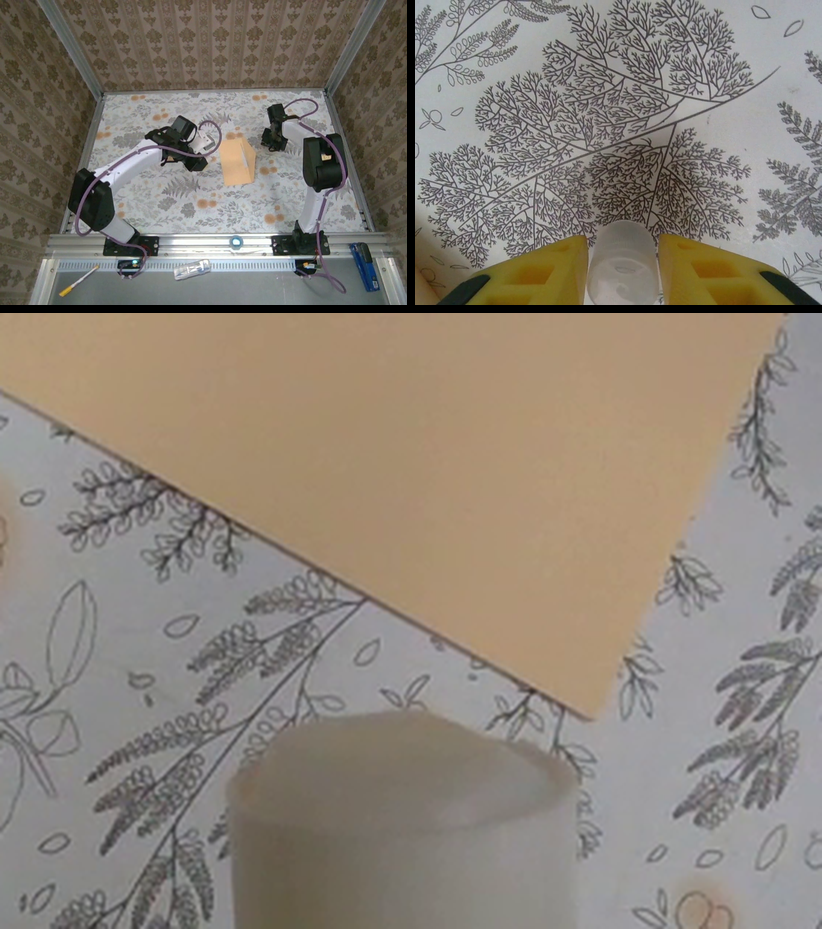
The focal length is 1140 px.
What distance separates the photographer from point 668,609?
24.6 centimetres

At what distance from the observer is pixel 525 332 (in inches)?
9.73

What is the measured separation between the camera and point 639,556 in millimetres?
246

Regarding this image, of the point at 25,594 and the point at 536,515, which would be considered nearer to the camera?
the point at 25,594

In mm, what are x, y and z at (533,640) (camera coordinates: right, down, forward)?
(25, 5, 237)

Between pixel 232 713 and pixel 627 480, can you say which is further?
pixel 627 480

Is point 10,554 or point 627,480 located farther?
point 627,480

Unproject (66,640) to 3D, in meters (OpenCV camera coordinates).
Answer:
(-0.065, 0.004, 0.215)

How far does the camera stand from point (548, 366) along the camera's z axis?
247 mm

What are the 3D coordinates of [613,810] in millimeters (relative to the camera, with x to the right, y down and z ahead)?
(42, 40, 236)

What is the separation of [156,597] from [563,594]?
0.083 metres

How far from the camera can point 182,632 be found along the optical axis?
0.221 meters

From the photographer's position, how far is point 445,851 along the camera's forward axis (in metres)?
0.065

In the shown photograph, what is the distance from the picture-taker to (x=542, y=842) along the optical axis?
69 mm

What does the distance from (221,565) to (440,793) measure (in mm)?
163

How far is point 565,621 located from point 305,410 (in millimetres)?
68

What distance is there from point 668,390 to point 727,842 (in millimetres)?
99

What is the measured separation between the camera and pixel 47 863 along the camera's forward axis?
0.208 meters

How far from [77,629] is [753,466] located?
149 millimetres

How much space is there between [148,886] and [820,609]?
0.514 ft

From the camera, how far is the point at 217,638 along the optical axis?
222mm
